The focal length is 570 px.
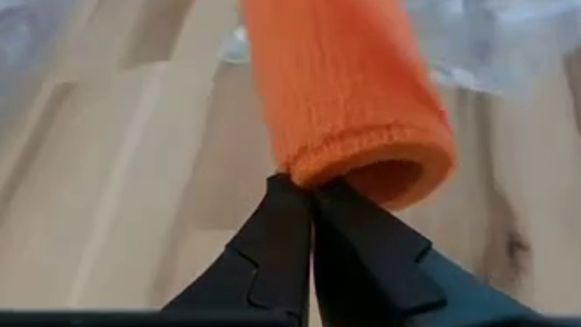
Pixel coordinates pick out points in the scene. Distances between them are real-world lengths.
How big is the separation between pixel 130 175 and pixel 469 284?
236 millimetres

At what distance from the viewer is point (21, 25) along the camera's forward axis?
0.38 meters

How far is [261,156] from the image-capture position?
0.26 metres

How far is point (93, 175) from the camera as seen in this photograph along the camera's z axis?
11.48 inches

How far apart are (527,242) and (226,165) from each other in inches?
5.06

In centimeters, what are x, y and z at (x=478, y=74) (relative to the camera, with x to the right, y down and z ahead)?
(7.7, -3.7, 23.9)

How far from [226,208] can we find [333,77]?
14.2 cm

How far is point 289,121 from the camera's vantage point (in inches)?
4.52

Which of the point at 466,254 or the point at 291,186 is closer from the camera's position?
the point at 291,186

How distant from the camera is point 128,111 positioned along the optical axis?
0.31m

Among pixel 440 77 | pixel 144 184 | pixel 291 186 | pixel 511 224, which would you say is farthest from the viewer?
pixel 144 184

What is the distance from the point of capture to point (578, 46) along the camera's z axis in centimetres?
22.8

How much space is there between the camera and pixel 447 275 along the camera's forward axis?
0.229 ft

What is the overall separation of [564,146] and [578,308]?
5.8cm

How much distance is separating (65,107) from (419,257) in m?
0.31

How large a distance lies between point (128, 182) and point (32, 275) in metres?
0.06

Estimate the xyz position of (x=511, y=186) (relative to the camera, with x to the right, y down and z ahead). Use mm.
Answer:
(77, 7, 207)

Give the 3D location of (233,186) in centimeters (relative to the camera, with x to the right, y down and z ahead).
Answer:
(-2.6, 1.0, 25.3)

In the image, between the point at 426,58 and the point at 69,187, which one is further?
the point at 69,187

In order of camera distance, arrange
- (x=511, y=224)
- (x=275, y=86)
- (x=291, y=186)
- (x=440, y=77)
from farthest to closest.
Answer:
(x=440, y=77)
(x=511, y=224)
(x=275, y=86)
(x=291, y=186)

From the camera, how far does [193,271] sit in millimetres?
235

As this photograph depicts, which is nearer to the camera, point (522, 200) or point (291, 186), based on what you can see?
point (291, 186)

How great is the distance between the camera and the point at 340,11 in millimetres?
122
